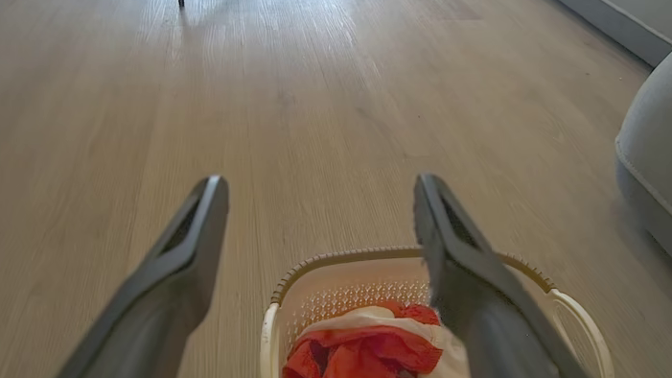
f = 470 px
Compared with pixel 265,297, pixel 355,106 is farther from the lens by 33.9 cm.
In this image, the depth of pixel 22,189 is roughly 77.9 cm.
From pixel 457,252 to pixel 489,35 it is 133.6 cm.
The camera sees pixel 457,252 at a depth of 8.5 cm.
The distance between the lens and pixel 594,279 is 69.8 cm.
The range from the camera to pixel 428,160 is 87.5 cm.
